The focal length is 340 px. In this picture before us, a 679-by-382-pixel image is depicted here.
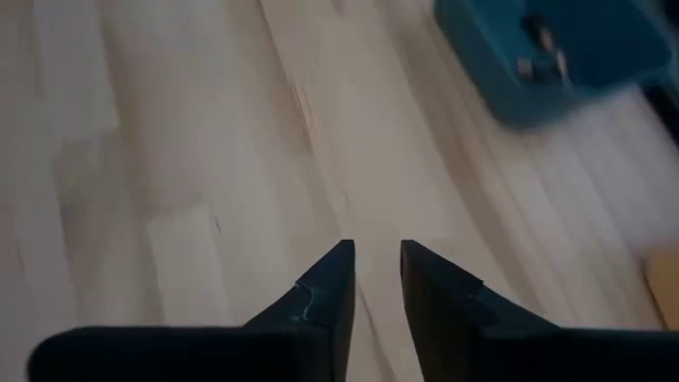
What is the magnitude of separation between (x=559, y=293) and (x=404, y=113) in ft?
0.67

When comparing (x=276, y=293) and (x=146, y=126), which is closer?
(x=276, y=293)

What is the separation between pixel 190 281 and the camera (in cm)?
24.1

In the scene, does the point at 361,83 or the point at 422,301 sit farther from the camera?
the point at 361,83

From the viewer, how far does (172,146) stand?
10.71 inches

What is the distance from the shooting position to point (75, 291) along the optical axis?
22.6 cm

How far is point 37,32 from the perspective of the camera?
286 mm

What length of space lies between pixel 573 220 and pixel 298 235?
0.25 meters

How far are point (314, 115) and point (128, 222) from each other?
0.17m

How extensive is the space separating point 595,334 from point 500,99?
0.32m

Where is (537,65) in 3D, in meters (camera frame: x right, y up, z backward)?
(0.207, 0.135, -0.361)

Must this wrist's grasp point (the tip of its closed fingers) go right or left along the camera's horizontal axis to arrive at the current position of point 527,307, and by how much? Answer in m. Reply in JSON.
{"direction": "right", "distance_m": 0.140}

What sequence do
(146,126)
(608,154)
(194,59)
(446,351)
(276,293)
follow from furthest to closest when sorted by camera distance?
(608,154) > (194,59) > (146,126) > (276,293) > (446,351)

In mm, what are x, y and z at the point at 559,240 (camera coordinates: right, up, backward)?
(194, -42, -303)

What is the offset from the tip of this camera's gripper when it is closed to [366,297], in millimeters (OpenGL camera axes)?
(8, -60, -148)

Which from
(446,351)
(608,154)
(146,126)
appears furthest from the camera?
(608,154)

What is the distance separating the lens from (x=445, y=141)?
1.045 ft

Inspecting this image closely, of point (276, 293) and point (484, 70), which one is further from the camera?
point (484, 70)

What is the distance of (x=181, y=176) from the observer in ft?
0.87

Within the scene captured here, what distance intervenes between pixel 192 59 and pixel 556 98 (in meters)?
0.30

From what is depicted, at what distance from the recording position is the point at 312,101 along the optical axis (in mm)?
309

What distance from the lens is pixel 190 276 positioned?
242 mm

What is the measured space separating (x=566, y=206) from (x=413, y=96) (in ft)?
0.57

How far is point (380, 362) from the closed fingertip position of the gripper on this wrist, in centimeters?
17.0

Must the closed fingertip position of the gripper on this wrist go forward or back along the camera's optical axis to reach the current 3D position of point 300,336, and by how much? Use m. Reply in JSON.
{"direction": "back", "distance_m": 0.071}

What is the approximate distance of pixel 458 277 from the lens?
0.251 ft

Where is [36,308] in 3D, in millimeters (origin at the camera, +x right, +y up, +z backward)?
(-197, -74, -220)
